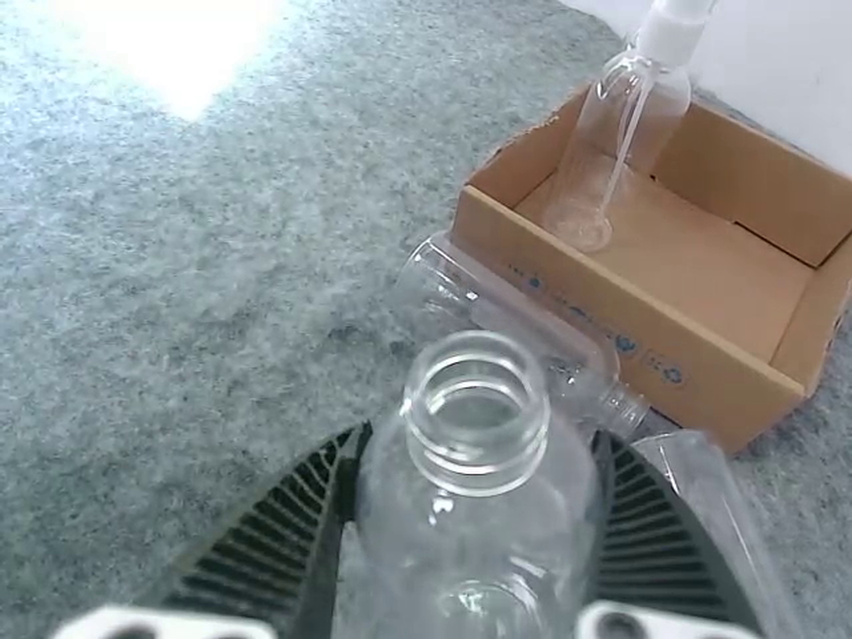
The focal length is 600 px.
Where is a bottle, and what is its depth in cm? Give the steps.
Location: (637, 103)
Edge pixels: (589, 92), (668, 138)
Apparent size = √((668 − 589)² + (138 − 92)²) = 91 px
Real size ≈ 4.2 cm
Depth = focal length × real size / apparent size = 600 × 4.2 / 91 = 27.7 cm
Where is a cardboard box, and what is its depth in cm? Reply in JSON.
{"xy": [716, 289], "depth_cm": 32.7}
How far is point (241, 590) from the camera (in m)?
0.09
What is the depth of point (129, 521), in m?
0.21
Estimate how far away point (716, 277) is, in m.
0.33
